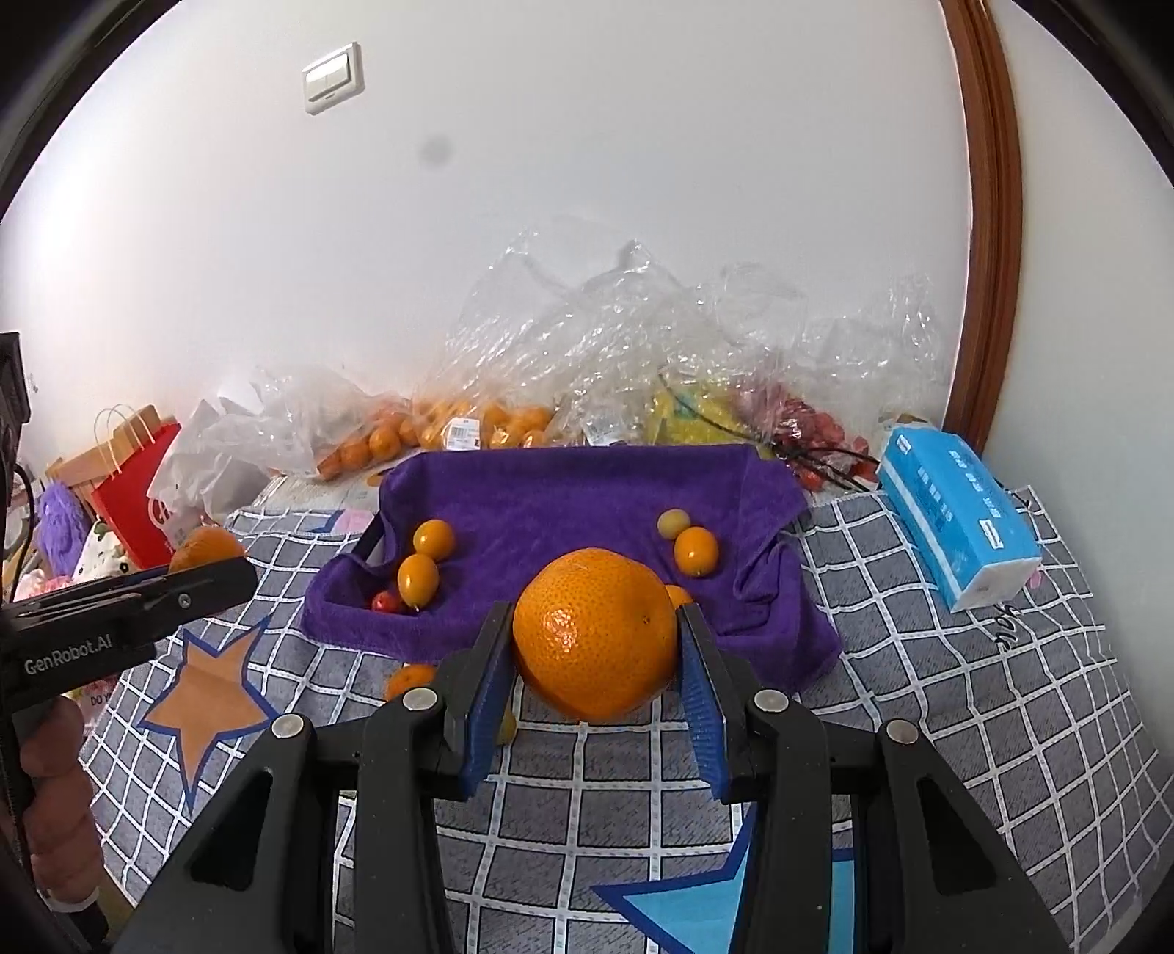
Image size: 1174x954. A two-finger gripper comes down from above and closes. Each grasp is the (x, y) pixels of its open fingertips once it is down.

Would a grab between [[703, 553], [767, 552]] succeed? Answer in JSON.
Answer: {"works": false, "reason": "finger_hits_object"}

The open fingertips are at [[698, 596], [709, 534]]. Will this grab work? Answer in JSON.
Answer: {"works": true}

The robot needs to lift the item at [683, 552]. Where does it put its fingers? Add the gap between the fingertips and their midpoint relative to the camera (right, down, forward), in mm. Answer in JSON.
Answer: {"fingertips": [[659, 560], [731, 564]], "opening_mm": 53, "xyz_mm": [72, 45, 320]}

